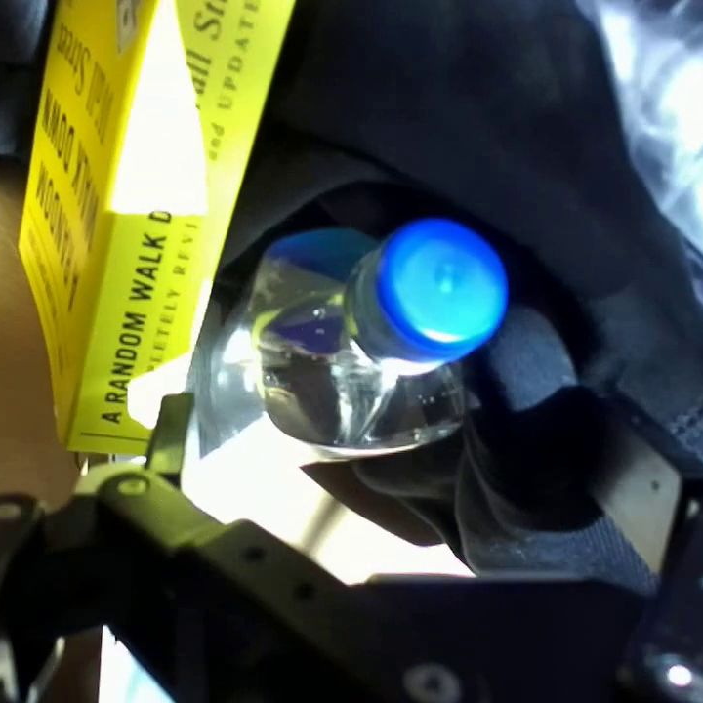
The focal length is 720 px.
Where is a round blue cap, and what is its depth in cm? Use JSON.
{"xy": [439, 267], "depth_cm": 14.8}
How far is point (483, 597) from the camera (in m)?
0.09
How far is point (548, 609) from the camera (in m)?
0.09
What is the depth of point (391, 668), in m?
0.07
